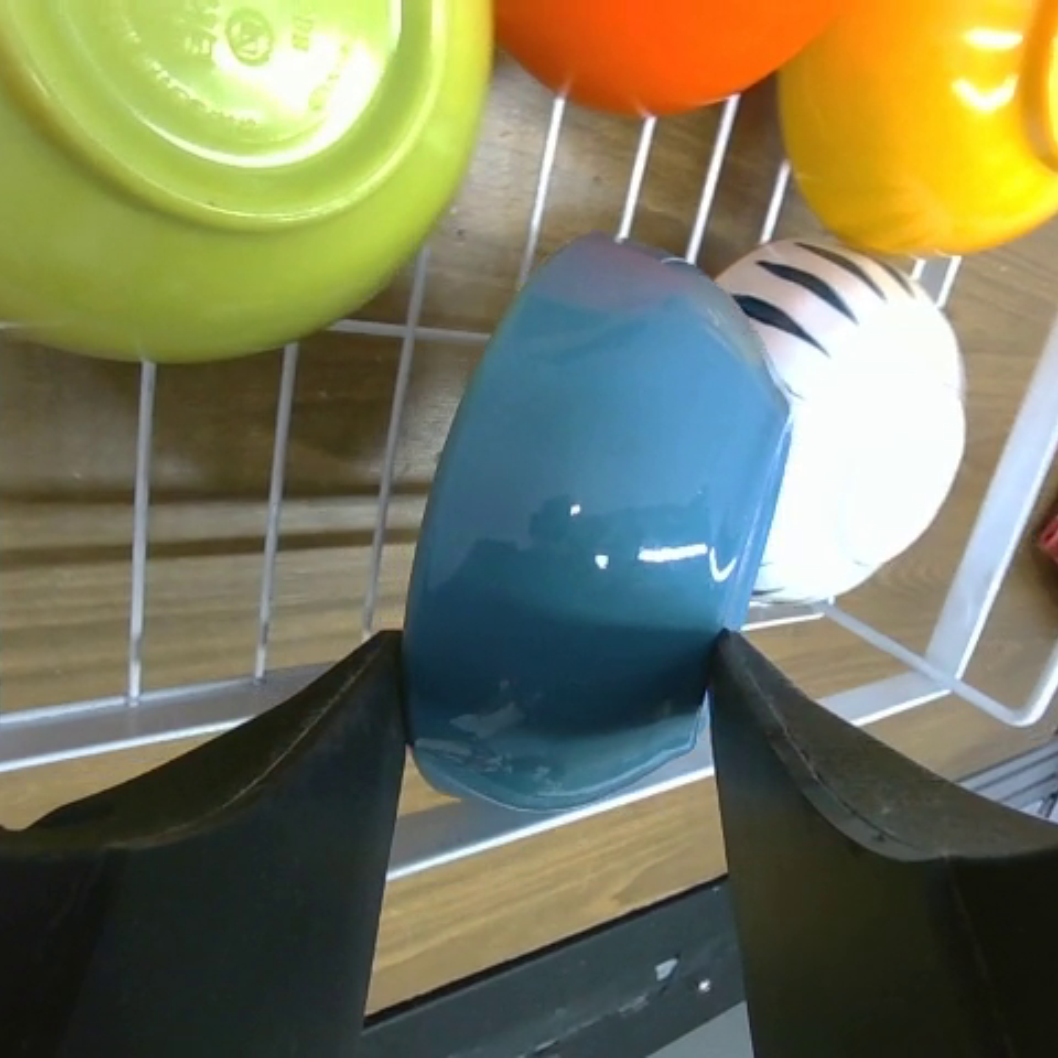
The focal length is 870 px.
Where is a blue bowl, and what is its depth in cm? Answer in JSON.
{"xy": [591, 530], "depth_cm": 12.6}
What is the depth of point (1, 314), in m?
0.120
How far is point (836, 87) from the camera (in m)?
0.212
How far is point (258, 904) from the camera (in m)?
0.081
